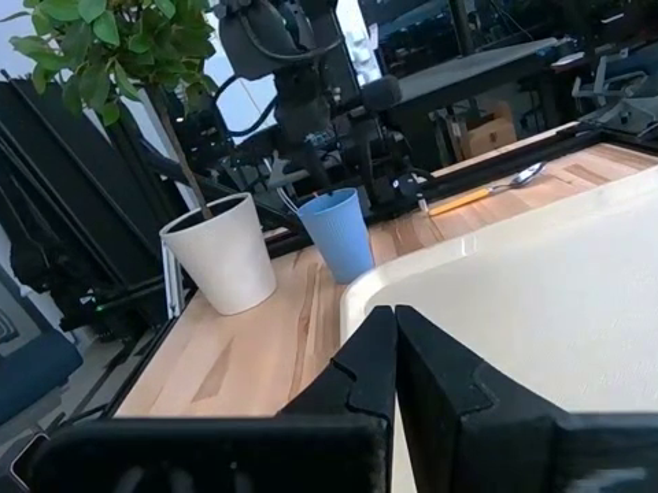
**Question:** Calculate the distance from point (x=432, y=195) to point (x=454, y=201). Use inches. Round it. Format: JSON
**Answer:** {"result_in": 2}

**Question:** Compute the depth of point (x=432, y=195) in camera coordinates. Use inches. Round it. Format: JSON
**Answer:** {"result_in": 30}

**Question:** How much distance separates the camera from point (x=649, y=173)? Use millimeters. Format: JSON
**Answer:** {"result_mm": 494}

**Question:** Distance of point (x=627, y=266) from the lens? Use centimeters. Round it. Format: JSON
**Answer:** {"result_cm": 39}

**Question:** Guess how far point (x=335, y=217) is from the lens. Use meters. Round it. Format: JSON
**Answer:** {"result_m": 0.54}

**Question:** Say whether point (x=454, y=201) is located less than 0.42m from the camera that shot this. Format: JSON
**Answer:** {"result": false}

